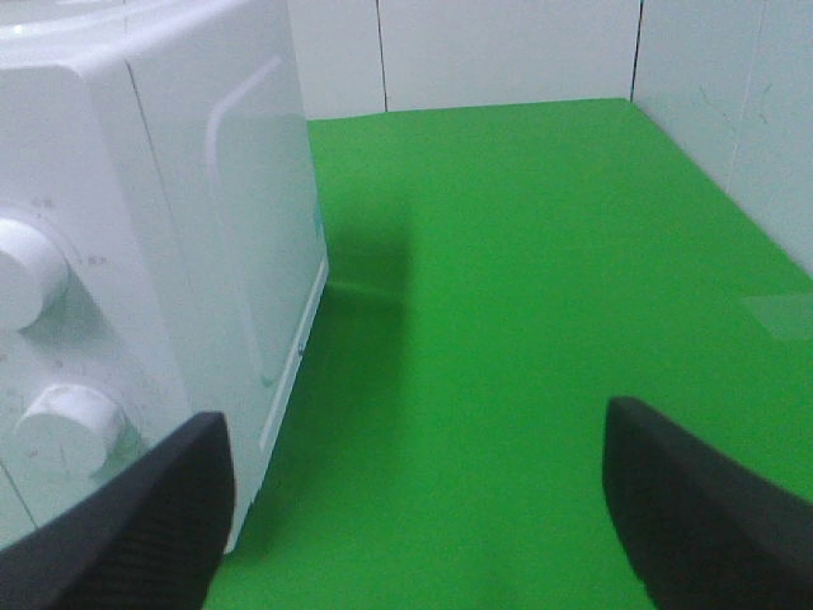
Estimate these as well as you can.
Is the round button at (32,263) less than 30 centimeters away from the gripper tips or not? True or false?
True.
